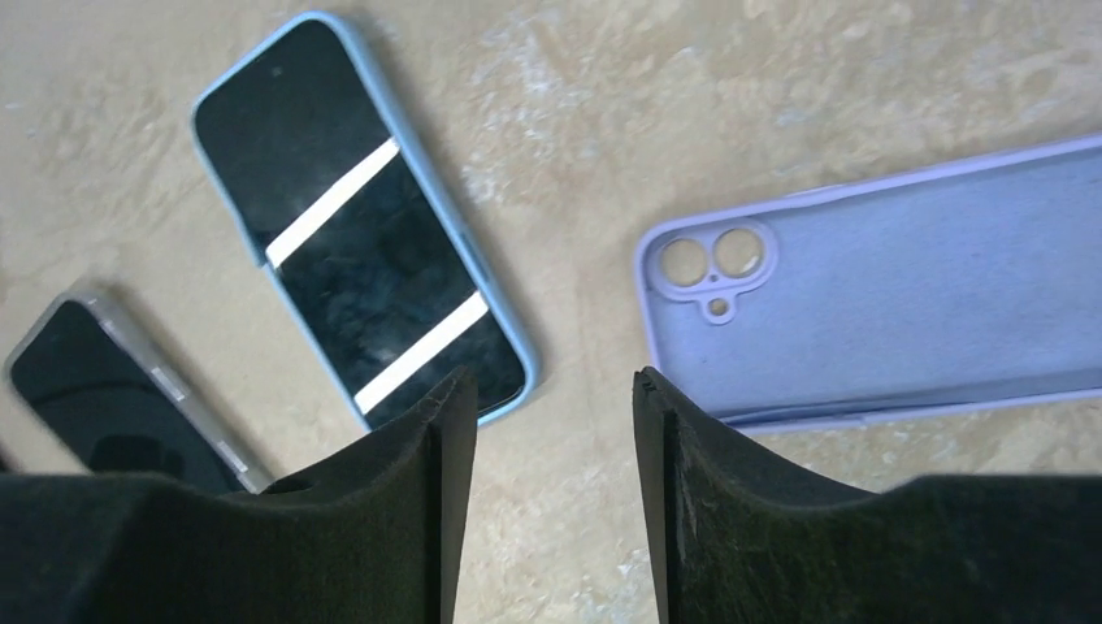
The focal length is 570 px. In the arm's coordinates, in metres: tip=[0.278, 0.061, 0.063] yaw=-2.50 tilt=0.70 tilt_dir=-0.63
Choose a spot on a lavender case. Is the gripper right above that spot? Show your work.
Lavender case: at (912, 308)
Where the gripper would land: (595, 329)
Offset right in the picture ~ 0.101 m
Offset up in the picture ~ 0.013 m
Picture right, in the arm's axes = (cos(yaw), sin(yaw)) = (cos(-2.50), sin(-2.50)) = (-0.801, -0.598)
Picture up, in the arm's axes = (-sin(yaw), cos(yaw)) = (0.598, -0.801)
Move = offset right * picture right + offset up * picture up = 0.101 * (-0.801, -0.598) + 0.013 * (0.598, -0.801) = (-0.073, -0.071) m
New position = tip + move = (0.278, 0.061) + (-0.073, -0.071) = (0.205, -0.010) m
Distance to move = sqrt((-0.073)**2 + (-0.071)**2) = 0.102 m
Lined up (within 0.02 m)? 0.102 >= 0.02, so no
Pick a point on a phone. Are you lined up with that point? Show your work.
Phone: at (326, 181)
Where the gripper would land: (595, 329)
Offset right in the picture ~ -0.092 m
Offset up in the picture ~ 0.052 m
Picture right, in the arm's axes = (cos(yaw), sin(yaw)) = (cos(-2.50), sin(-2.50)) = (-0.801, -0.598)
Picture up, in the arm's axes = (-sin(yaw), cos(yaw)) = (0.598, -0.801)
Move = offset right * picture right + offset up * picture up = -0.092 * (-0.801, -0.598) + 0.052 * (0.598, -0.801) = (0.105, 0.013) m
New position = tip + move = (0.278, 0.061) + (0.105, 0.013) = (0.383, 0.074) m
Distance to move = sqrt(0.105**2 + 0.013**2) = 0.106 m
Lined up (within 0.02 m)? 0.106 >= 0.02, so no
